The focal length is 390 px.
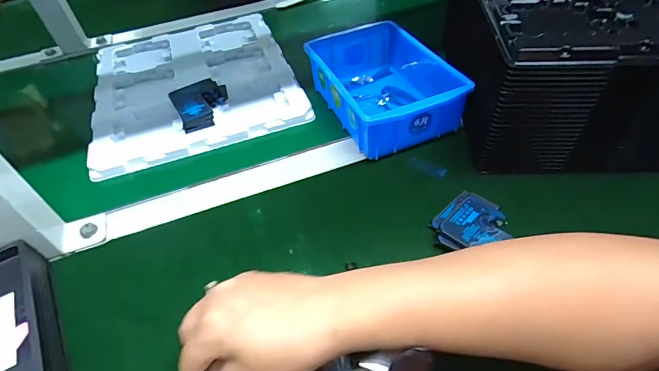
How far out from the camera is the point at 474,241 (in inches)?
13.75

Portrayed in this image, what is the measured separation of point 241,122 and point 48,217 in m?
0.233

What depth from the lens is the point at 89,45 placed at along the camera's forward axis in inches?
27.67

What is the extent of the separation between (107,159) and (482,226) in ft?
1.405

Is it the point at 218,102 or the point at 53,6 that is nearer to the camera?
the point at 218,102

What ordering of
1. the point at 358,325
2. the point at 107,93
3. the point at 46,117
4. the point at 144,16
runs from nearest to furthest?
the point at 358,325, the point at 107,93, the point at 144,16, the point at 46,117

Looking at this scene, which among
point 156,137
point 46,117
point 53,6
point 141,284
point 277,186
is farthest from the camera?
point 46,117

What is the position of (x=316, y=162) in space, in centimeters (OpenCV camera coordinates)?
(-1.5, -2.7, 45.8)

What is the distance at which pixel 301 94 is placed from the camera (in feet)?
1.761

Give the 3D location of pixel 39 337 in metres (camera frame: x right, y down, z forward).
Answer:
(-0.219, 0.115, 0.299)

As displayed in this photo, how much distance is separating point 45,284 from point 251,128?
0.870 feet

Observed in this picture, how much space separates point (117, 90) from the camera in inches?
23.30

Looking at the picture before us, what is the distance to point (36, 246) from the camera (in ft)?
1.211

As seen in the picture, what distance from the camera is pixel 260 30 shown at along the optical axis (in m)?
0.678

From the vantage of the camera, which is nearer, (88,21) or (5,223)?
(5,223)

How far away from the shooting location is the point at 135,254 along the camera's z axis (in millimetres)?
393

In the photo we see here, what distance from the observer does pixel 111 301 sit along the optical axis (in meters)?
0.357

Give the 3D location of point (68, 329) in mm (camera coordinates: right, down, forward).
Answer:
(-226, 124, 342)

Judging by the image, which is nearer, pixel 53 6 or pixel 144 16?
pixel 53 6

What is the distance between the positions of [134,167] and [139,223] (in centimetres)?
9.2

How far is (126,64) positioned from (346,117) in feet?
1.379

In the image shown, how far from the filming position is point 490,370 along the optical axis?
28.6 centimetres

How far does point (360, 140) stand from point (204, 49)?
14.66 inches
